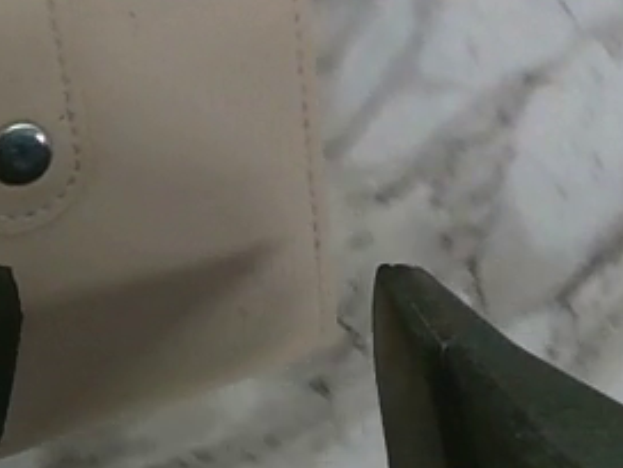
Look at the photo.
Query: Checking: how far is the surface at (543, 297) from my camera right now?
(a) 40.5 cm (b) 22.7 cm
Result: (b) 22.7 cm
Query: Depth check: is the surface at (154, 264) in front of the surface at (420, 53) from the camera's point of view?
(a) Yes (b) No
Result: (a) Yes
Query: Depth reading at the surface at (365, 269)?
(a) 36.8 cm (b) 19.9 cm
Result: (b) 19.9 cm
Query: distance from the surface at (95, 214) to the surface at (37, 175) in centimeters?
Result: 1.4 cm
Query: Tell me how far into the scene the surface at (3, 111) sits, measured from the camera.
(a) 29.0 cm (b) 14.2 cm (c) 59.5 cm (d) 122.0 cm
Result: (b) 14.2 cm
